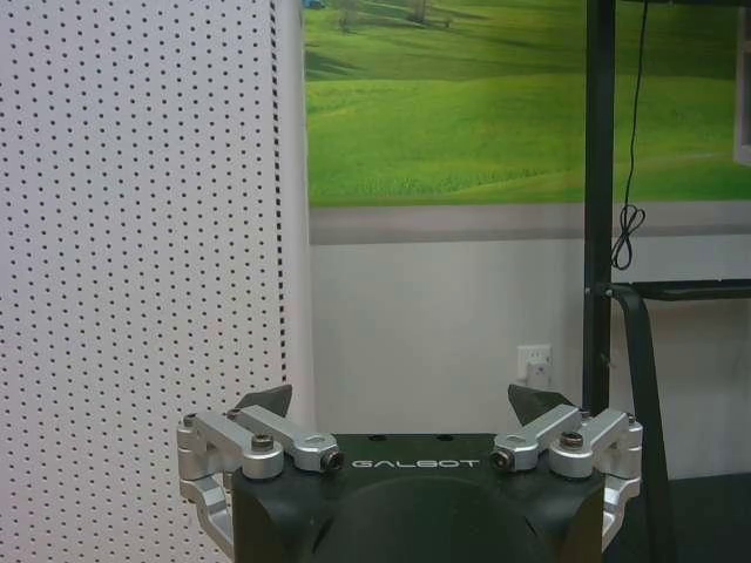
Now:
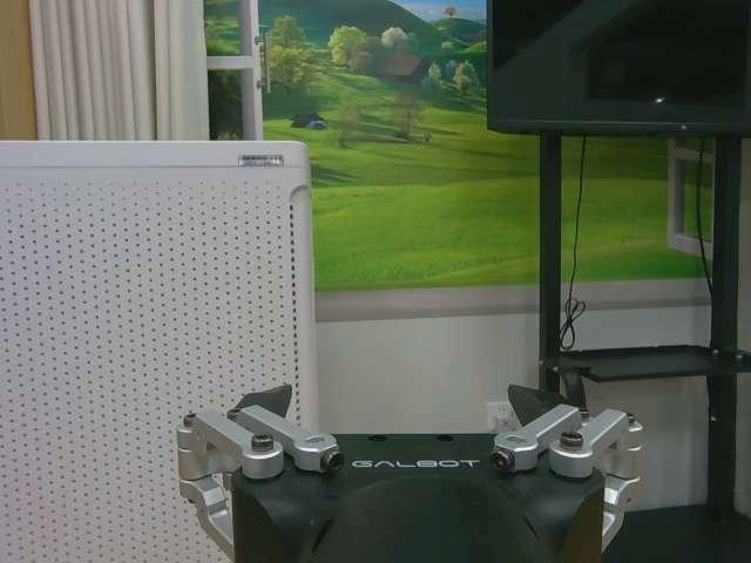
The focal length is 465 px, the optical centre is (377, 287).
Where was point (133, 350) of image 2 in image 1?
[43, 202]
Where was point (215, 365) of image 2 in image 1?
[162, 227]
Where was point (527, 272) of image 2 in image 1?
[567, 188]
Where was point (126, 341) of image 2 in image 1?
[32, 189]
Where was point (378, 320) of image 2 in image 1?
[387, 244]
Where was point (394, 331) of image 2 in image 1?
[407, 257]
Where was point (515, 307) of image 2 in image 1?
[553, 231]
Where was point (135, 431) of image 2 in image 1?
[47, 321]
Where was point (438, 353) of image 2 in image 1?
[459, 285]
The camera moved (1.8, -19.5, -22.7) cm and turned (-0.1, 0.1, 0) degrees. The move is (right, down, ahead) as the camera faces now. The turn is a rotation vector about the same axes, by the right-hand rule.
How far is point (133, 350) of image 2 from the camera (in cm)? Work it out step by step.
Same point in image 1: (43, 202)
Lens distortion: small
Corrected for the turn = (43, 202) rotated by (0.1, -0.1, 0) degrees = (42, 201)
Parallax in y = 201 - 350 = -149 px
Pixels from centre = 201 - 287 = -86 px
Depth = (focal length · move down - pixels from centre · move ahead) / parallax = (465 · (-19.5) - (-86) · (-22.7)) / (-149) = (-9067.5 - 1952.2) / (-149) = -11019.7 / (-149) = 74.0 cm
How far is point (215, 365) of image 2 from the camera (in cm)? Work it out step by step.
Same point in image 1: (162, 227)
Lens distortion: small
Corrected for the turn = (162, 227) rotated by (0.1, -0.1, 0) degrees = (161, 226)
Parallax in y = 226 - 365 = -139 px
Pixels from centre = 226 - 287 = -61 px
Depth = (focal length · move down - pixels from centre · move ahead) / parallax = (465 · (-19.5) - (-61) · (-22.7)) / (-139) = (-9067.5 - 1384.7) / (-139) = -10452.2 / (-139) = 75.2 cm
